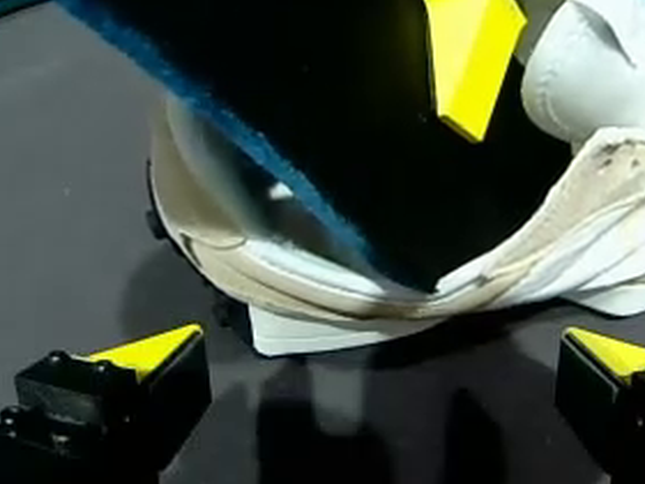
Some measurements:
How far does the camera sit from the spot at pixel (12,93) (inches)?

Around 11 inches.

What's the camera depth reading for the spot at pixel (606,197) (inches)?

Roughly 5 inches from the viewpoint.

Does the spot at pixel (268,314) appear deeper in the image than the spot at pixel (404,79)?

yes

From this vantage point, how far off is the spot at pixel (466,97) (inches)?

It's 4 inches away.

